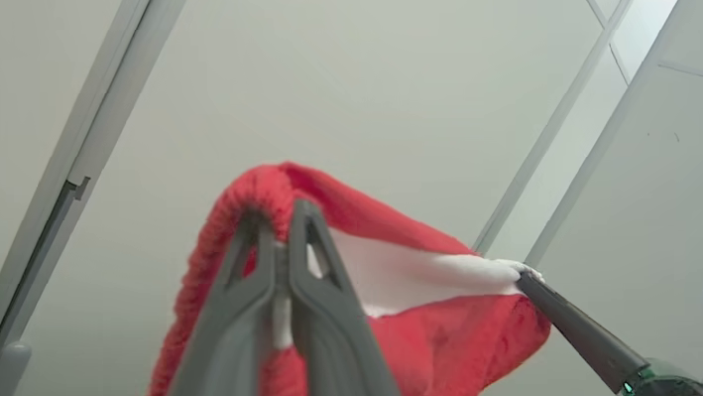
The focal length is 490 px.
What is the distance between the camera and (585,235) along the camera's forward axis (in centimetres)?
108.3

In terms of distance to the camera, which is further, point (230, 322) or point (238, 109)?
point (238, 109)

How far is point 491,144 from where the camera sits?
119.3cm

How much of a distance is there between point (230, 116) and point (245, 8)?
0.513 ft

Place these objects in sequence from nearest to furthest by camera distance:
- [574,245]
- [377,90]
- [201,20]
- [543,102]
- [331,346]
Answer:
[331,346], [201,20], [377,90], [574,245], [543,102]

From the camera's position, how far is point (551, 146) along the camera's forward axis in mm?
1222

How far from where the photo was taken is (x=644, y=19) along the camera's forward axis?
1178 mm

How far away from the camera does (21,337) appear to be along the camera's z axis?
62.8cm

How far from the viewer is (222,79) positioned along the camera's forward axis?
0.672 metres

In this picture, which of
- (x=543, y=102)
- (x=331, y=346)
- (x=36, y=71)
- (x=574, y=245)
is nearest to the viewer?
(x=331, y=346)

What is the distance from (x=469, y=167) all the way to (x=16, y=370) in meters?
0.972

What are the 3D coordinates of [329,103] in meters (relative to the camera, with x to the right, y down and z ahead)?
(-0.038, -0.162, 0.823)

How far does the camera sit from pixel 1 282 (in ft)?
1.902

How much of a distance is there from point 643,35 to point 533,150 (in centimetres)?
35.3

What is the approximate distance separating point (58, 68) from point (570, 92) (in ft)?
3.829

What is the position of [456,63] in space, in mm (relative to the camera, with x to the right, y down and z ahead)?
(209, -272, 988)

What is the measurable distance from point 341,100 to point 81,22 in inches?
17.03

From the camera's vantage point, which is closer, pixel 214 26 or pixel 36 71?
pixel 36 71

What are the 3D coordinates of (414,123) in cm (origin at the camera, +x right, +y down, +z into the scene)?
(12.6, -15.0, 98.7)

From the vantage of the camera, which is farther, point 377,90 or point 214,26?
point 377,90

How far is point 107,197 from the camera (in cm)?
63.0

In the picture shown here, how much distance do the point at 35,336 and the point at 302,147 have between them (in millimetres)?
500

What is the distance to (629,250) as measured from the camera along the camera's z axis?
1036mm
